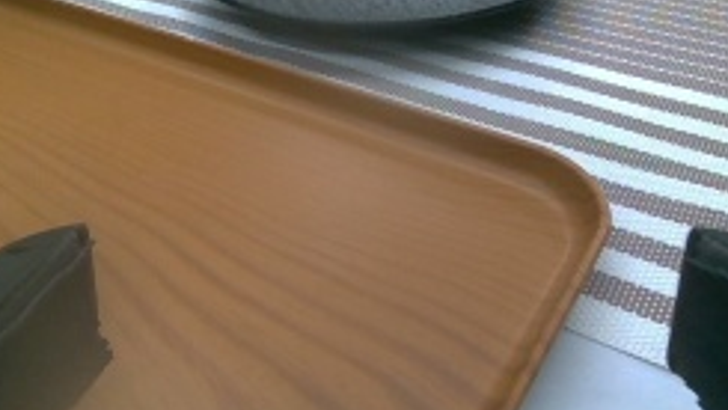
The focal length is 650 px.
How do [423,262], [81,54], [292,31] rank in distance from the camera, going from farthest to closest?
[292,31] > [81,54] > [423,262]

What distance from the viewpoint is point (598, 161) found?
236 millimetres

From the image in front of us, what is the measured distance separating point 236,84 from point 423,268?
128 millimetres

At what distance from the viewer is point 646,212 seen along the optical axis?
21.6 centimetres

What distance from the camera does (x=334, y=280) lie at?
187 mm

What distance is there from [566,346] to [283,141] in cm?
12.4

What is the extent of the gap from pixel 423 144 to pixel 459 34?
100 mm

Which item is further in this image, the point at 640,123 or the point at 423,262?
the point at 640,123

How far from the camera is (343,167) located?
0.229m

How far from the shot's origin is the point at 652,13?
0.331 meters

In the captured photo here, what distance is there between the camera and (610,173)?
23.1 cm

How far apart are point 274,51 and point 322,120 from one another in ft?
0.225

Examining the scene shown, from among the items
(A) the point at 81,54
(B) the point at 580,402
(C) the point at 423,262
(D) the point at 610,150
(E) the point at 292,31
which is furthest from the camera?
(E) the point at 292,31

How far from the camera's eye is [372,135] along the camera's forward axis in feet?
0.797

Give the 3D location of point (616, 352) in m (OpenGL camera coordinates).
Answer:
(0.066, -0.038, -0.172)

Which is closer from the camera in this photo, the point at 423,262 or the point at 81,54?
the point at 423,262

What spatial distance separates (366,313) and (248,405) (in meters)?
0.041

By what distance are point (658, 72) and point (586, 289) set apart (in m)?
0.141

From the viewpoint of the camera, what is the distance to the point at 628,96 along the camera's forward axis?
270mm

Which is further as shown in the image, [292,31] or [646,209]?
[292,31]

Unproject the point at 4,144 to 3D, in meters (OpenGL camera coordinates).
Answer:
(-0.140, 0.024, -0.242)

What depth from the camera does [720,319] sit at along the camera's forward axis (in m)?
0.088

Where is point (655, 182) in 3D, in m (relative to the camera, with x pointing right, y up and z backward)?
(0.099, 0.008, -0.227)
